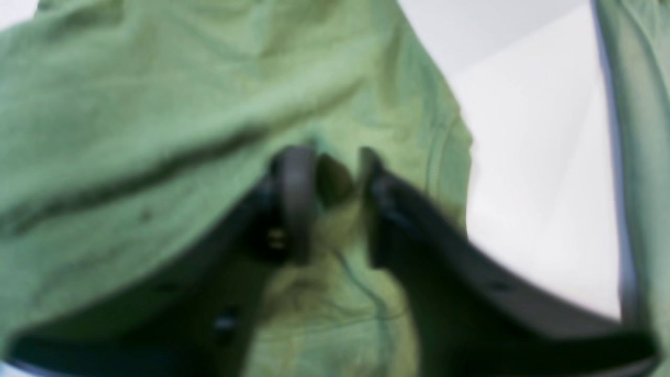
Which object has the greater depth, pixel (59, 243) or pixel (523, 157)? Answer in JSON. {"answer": "pixel (523, 157)"}
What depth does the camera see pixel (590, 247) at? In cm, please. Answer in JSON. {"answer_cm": 19.5}
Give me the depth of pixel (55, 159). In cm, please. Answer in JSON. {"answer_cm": 14.4}
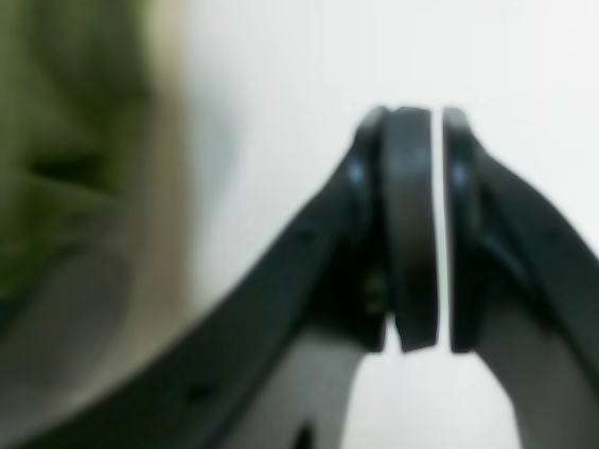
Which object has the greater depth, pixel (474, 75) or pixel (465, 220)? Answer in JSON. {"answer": "pixel (474, 75)"}
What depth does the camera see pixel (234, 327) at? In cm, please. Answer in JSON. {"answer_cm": 7.1}
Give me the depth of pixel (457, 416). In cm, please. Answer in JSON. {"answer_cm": 17.8}
